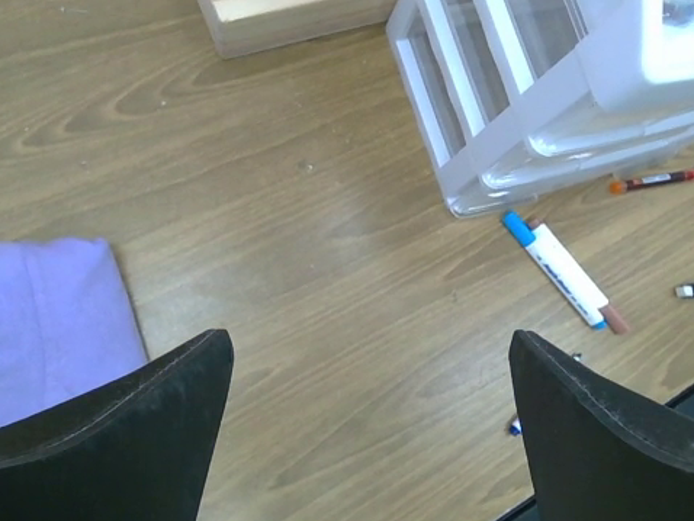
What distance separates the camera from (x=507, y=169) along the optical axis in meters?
0.366

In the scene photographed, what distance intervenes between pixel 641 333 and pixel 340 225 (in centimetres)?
27.3

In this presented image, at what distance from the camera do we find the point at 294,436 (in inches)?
15.74

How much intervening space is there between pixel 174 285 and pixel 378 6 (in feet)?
0.848

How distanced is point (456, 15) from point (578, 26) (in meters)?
0.134

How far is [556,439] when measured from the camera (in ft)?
0.340

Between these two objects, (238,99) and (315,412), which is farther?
(238,99)

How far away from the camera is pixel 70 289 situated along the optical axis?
0.354 metres

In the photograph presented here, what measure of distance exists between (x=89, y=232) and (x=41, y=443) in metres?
0.347

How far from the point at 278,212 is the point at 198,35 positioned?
0.146m

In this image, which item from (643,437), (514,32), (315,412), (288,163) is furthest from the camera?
(288,163)

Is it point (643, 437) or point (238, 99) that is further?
point (238, 99)

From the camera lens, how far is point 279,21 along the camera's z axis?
41.0 centimetres

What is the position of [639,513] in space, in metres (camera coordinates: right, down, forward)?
(0.037, 0.032, 0.068)

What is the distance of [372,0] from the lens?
428 mm

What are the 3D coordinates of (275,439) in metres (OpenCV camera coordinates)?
(-0.049, 0.124, 0.397)

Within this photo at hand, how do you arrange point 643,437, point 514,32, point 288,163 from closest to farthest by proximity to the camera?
point 643,437 < point 514,32 < point 288,163

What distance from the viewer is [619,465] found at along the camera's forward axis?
7.5 cm

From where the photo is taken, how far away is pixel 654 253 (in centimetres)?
48.0

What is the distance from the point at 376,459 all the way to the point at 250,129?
259mm

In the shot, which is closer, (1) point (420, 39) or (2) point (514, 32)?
(2) point (514, 32)

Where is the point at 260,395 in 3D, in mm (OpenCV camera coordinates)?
(-60, 94, 400)

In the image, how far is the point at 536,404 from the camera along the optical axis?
118mm
